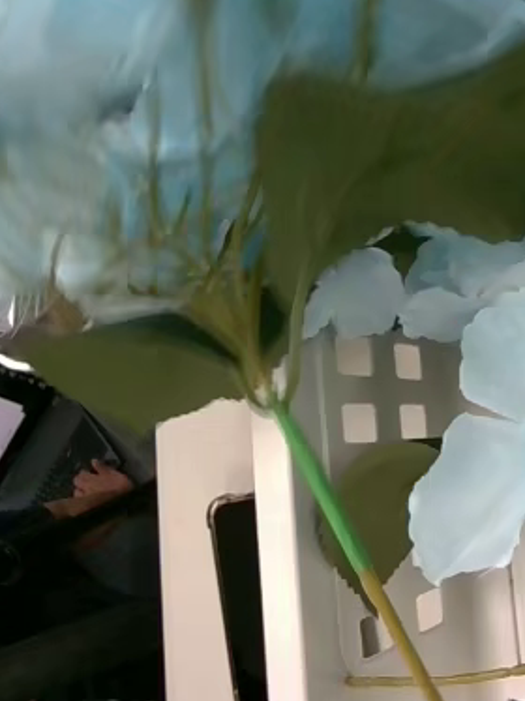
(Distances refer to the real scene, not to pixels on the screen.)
If I drew a straight line from pixel (287, 443) to pixel (375, 664), how long would it be?
About 9.0cm, straight-line.

What depth would a depth sensor at the camera report for pixel (482, 561)?
14.2cm.

Find the real distance, not the image one, between pixel (197, 670) and pixel (482, 561).
I get 29.8cm.

Who's closer to the camera, pixel (375, 664) or pixel (426, 372)?
Pixel (375, 664) sits closer.

What's the depth of pixel (482, 388) in this frame?
15.0cm from the camera.

